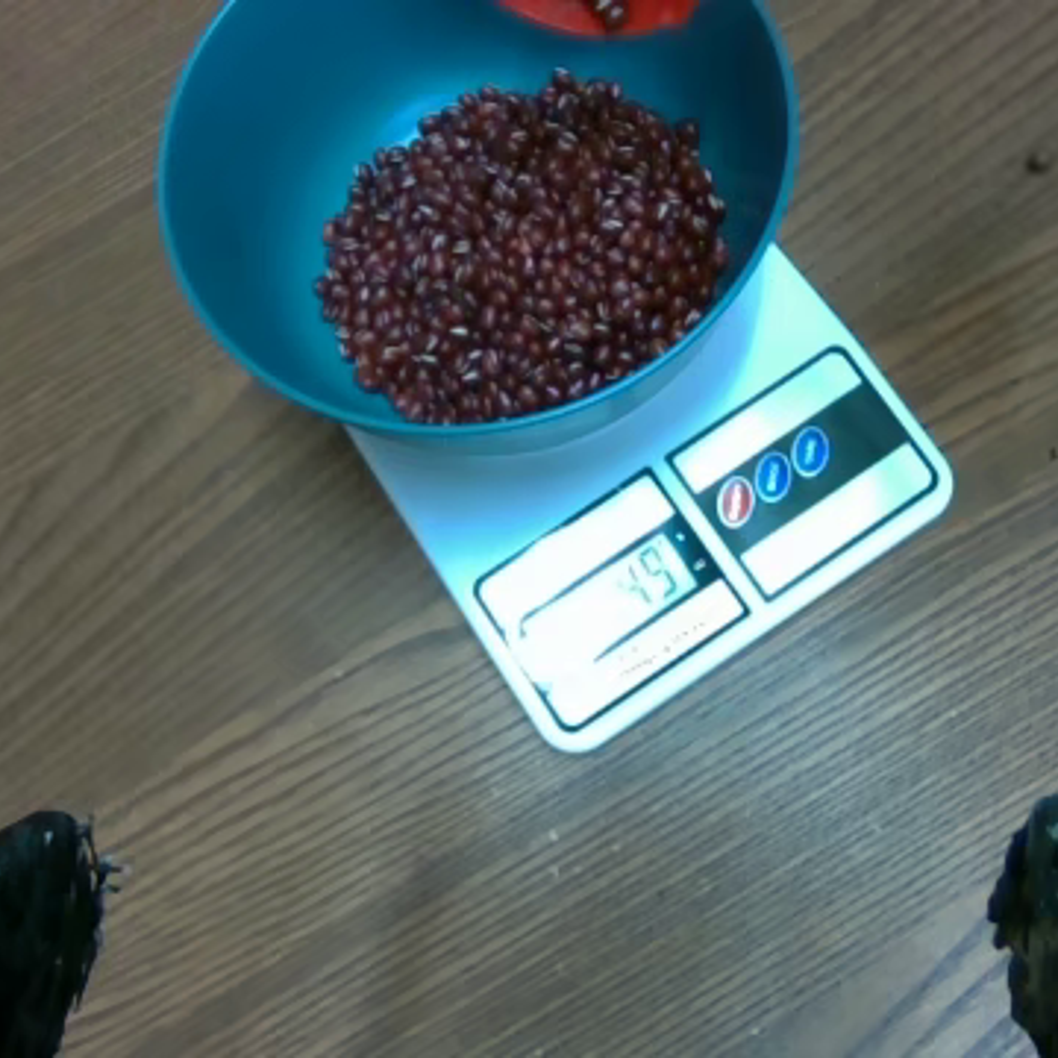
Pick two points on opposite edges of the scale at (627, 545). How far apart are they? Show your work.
True size ≈ 15.2 cm
Edge pixels: (457, 599), (857, 341)
Apparent size = √((857 − 457)² + (599 − 341)²) = 476 px
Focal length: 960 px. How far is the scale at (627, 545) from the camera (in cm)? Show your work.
Distance from the camera = focal length × true size / apparent size = 960 × 15.2 / 476 = 30.7 cm
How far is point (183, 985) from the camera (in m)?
0.296
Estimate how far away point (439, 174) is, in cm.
30.5
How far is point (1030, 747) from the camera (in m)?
0.289
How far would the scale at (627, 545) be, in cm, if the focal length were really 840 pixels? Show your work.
Distance from the camera = focal length × true size / apparent size = 840 × 15.2 / 476 = 26.8 cm
